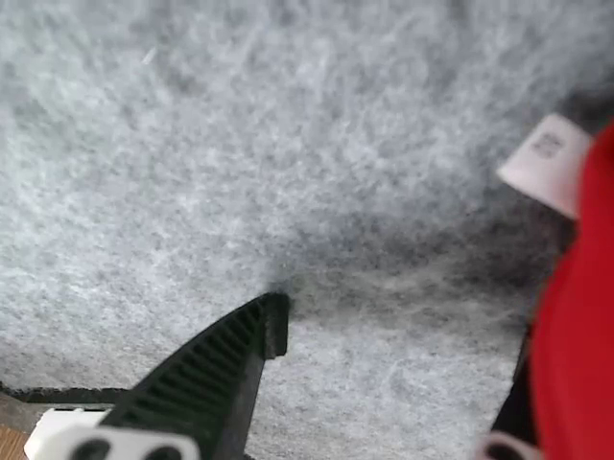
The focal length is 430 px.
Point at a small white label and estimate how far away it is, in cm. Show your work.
Pixel: (544, 168)
Edges: (534, 199), (574, 124)
Size in pixels = sqrt((574 - 534)^2 + (199 - 124)^2) = 85 px
Actual size: about 1.4 cm
Depth = focal length * actual size / size in pixels = 430 * 1.4 / 85 = 7.1 cm
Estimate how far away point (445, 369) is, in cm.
11.5
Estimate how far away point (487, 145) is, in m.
0.070
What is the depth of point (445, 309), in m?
0.099
